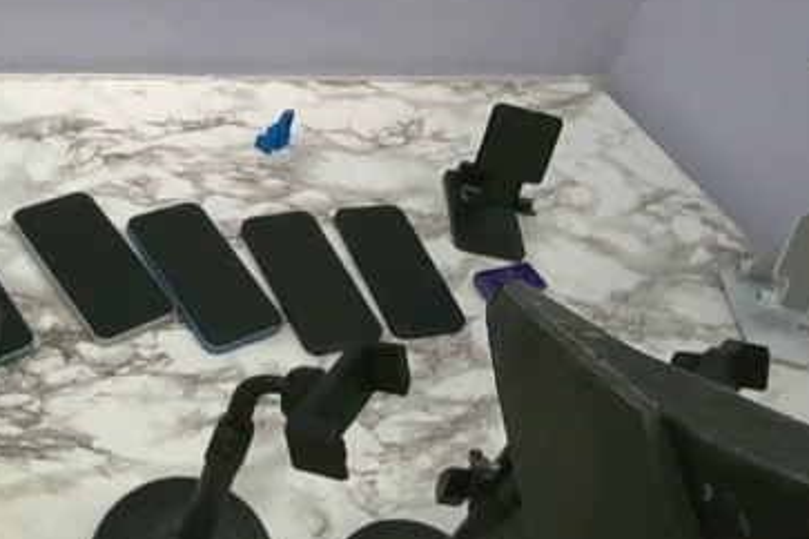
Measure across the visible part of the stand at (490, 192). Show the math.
True size ≈ 14.0 cm
Edges: (473, 253), (516, 108)
Size in the image = sqrt((516 - 473)^2 + (253 - 108)^2) = 151 px
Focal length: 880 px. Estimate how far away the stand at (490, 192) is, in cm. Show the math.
Depth = focal length * true size / size in the image = 880 * 14.0 / 151 = 81.6 cm
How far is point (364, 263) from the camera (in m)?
0.76
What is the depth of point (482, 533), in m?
0.44
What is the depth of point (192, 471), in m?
0.57
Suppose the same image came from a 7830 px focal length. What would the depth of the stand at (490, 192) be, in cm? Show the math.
Depth = focal length * true size / size in the image = 7830 * 14.0 / 151 = 726.0 cm
